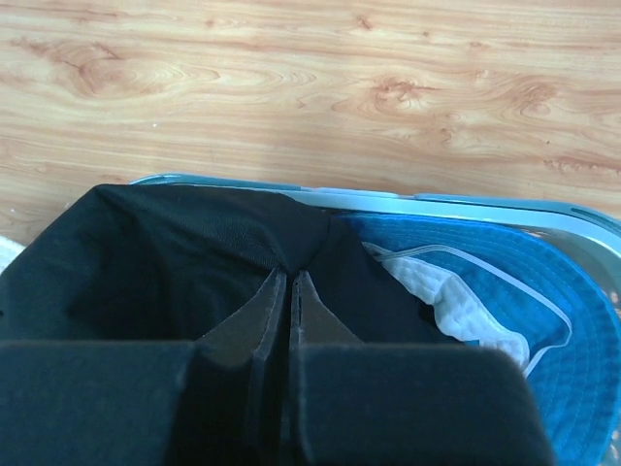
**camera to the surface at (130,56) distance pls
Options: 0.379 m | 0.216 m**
0.379 m

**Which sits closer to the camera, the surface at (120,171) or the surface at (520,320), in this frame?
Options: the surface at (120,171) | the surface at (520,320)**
the surface at (520,320)

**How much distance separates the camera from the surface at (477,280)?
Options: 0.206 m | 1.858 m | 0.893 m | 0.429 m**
0.206 m

